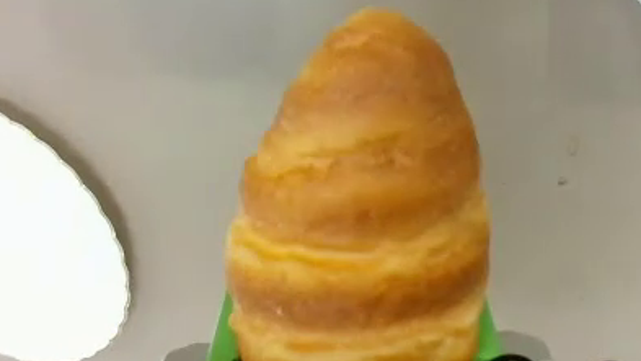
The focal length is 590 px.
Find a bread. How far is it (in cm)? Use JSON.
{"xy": [359, 231], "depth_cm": 10.0}
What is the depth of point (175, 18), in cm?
29.4
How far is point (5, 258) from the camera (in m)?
0.370
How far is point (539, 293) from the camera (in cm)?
35.5
